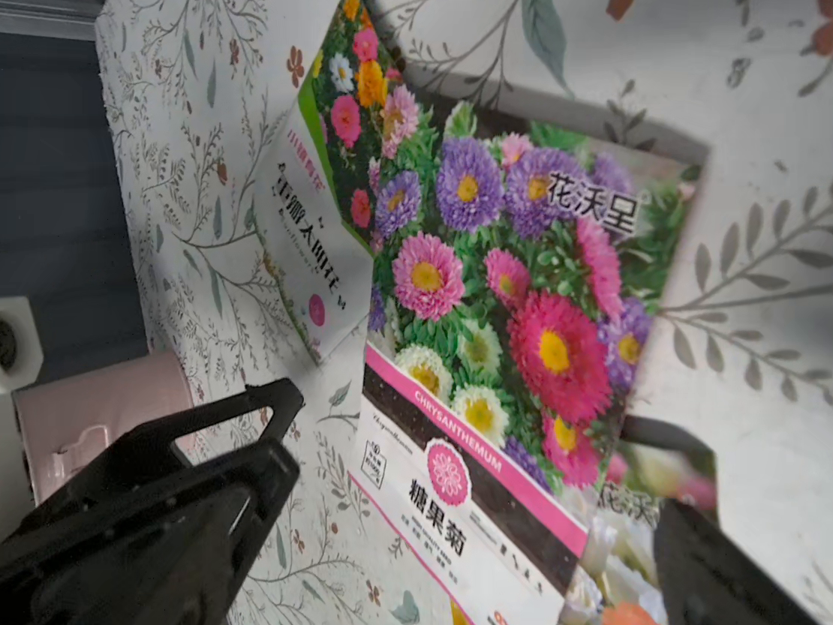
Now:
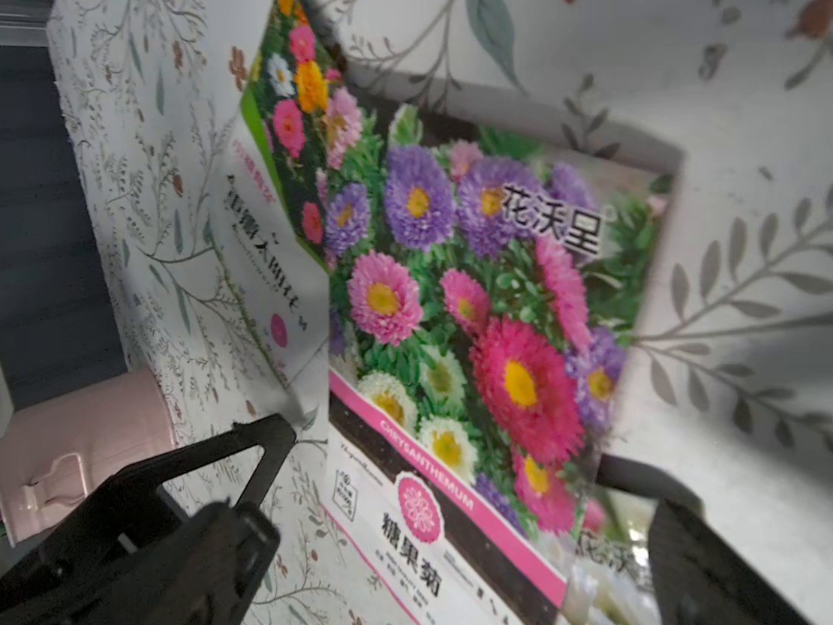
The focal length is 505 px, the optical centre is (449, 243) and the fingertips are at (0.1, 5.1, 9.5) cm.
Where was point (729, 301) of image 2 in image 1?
[745, 275]
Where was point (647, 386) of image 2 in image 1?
[669, 352]
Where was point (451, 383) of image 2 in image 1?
[487, 354]
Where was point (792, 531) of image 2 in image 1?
[792, 475]
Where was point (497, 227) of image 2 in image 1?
[542, 210]
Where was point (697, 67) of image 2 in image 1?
[726, 76]
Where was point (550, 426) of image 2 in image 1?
[580, 388]
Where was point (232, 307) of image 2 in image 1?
[269, 289]
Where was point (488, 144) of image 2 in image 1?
[538, 137]
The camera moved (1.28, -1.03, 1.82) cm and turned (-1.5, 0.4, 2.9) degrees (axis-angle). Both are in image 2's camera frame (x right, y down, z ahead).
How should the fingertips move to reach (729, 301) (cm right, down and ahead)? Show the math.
Same point in image 1: (745, 275)
Lens distortion: small
With the camera's turn undone = (745, 275) rotated by (1.5, -0.4, -2.9) degrees = (741, 247)
Shift in y = 247 - 301 = -54 px
Pixels from centre = 247 - 243 = 4 px
Depth = (focal length · move down - pixels from centre · move ahead) / shift = (505 · (-1.03) - 4 · 1.82) / (-54) = (-520.15 - 7.28) / (-54) = -527.43 / (-54) = 9.8 cm
Right of the camera = (x - centre x) · depth / focal length = (729 - 449) · 9.8 / 505 = 5.4 cm
Down from the camera = (y - centre y) · depth / focal length = (301 - 243) · 9.8 / 505 = 1.1 cm
From the fingertips = (right, down, depth) - fingertips = (5.4, 1.1, 9.8) - (0.1, 5.1, 9.5) = (5.3, -4.0, 0.3) cm
Is that point where the fingertips would close? no
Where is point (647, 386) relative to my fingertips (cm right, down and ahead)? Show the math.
Same point in image 1: (669, 352)
Lens distortion: small
With the camera's turn undone = (669, 352) rotated by (1.5, -0.4, -2.9) degrees = (669, 327)
Shift in y = 327 - 386 = -59 px
Pixels from centre = 327 - 243 = 84 px
Depth = (focal length · move down - pixels from centre · move ahead) / shift = (505 · (-1.03) - 84 · 1.82) / (-59) = (-520.15 - 152.88) / (-59) = -673.03 / (-59) = 11.4 cm
Right of the camera ≈ 4.5 cm
Down from the camera ≈ 3.0 cm
From the fingertips = (right, down, depth) - fingertips = (4.5, 3.0, 11.4) - (0.1, 5.1, 9.5) = (4.4, -2.1, 1.9) cm
Is that point where the fingertips would close? no
